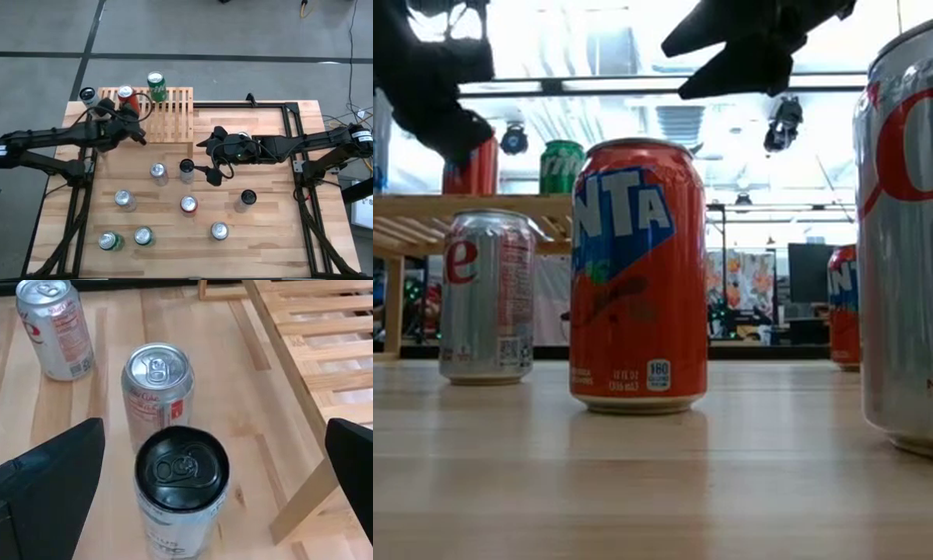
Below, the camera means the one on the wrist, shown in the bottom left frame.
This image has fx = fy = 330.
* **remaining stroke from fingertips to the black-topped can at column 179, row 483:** 5.5 centimetres
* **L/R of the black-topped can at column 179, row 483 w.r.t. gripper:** left
